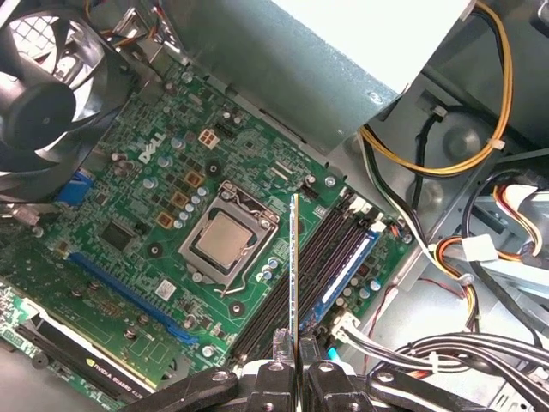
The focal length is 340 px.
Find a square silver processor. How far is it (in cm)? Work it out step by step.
Location: (237, 227)
Opposite edges: (204, 276), (254, 199)
Size in pixels = √((254 - 204)² + (276 - 199)²) = 92 px
Real size ≈ 6.8 cm
Depth = focal length × real size / size in pixels = 340 × 6.8 / 92 = 25.1 cm
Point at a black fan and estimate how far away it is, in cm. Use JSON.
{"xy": [56, 112], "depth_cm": 15.8}
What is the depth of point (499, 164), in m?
0.257
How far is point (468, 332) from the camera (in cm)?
21.1
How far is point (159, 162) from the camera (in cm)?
24.7
